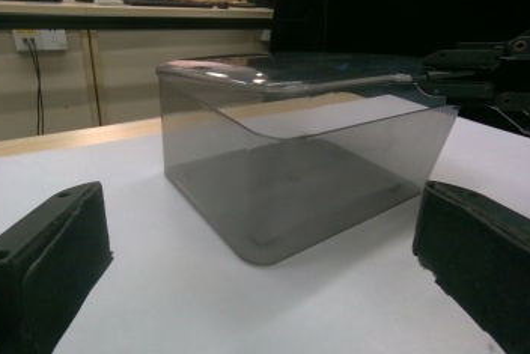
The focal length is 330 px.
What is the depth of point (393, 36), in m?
1.19
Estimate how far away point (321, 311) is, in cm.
20.0
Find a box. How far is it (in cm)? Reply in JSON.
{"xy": [304, 133], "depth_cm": 19.1}
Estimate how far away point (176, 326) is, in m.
0.19
